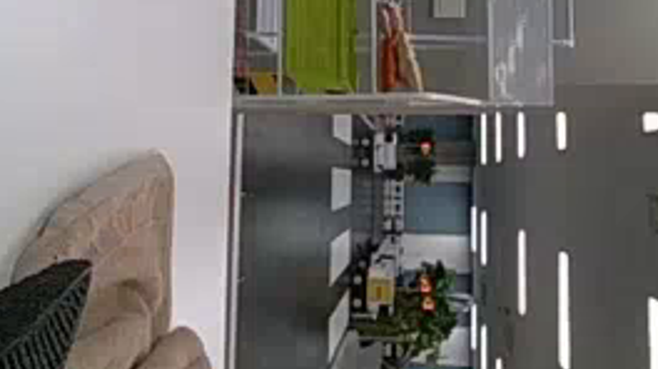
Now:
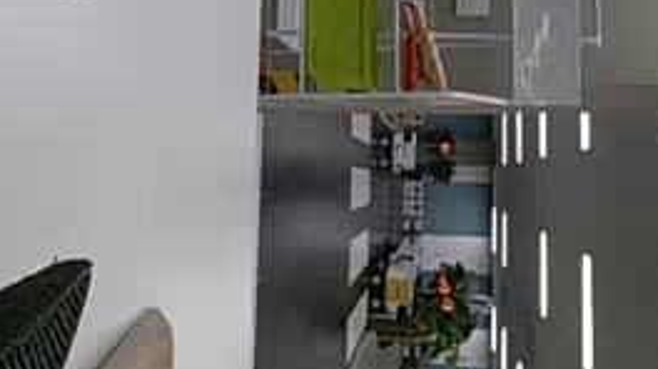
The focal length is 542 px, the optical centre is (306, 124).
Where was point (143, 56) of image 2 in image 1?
[114, 59]
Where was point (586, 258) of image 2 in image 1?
[563, 255]
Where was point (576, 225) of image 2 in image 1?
[553, 223]
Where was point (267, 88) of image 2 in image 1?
[246, 89]
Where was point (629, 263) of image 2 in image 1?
[604, 260]
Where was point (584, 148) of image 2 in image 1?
[561, 147]
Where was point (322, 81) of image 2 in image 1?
[300, 82]
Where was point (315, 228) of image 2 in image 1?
[296, 228]
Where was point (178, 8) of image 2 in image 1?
[150, 12]
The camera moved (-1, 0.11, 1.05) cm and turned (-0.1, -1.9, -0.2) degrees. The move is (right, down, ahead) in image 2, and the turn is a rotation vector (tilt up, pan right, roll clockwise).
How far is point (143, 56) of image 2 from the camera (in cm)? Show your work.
In image 1: (114, 59)
Lens distortion: small
Corrected for the turn = (114, 59) rotated by (0.1, 1.9, 0.2) degrees = (134, 58)
Shift in x = 134 − 143 = -9 px, too small to triangulate
Depth ≈ 42.1 cm
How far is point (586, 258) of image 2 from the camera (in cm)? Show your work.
In image 1: (563, 255)
Lens distortion: small
Corrected for the turn = (563, 255) rotated by (0.1, 1.9, 0.2) degrees = (585, 257)
Shift in x = 585 − 586 = -1 px, too small to triangulate
Depth ≈ 590.9 cm
